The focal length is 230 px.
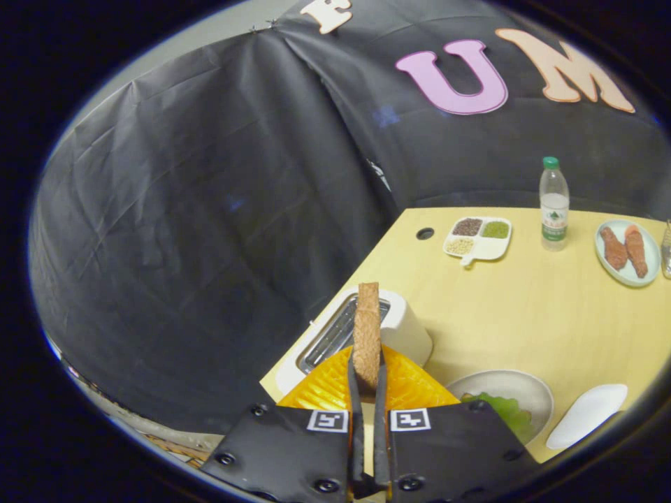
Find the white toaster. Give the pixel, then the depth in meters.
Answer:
(400, 327), 0.244 meters

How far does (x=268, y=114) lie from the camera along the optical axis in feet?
2.133

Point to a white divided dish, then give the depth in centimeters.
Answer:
(479, 237), 45.6 centimeters

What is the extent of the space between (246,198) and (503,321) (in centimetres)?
77.7

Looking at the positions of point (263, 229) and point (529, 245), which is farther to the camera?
point (263, 229)

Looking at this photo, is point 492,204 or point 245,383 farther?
point 245,383

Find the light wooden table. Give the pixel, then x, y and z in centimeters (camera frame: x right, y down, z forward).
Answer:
(531, 314), at (31.9, 11.9, 26.1)

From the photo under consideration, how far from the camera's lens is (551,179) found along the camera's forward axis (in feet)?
0.775

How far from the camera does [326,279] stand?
0.874 meters

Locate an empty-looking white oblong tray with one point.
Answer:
(588,412)

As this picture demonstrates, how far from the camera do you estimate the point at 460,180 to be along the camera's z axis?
2.021 feet

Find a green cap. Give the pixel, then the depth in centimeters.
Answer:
[551, 163], 22.0 centimeters

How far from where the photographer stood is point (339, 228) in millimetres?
880

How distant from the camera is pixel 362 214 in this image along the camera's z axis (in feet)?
2.801

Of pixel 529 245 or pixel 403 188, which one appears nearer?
pixel 529 245

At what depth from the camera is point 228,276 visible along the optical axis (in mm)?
696

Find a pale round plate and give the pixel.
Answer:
(511,388)

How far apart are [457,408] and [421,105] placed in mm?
731

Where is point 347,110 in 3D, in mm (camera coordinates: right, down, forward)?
(19, -573, 662)

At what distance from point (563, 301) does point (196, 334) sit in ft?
3.237

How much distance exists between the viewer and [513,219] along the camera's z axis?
1.491 ft

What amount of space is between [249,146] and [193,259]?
45.3cm

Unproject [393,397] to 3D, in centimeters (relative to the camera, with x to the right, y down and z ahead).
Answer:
(2.2, 7.1, 7.6)
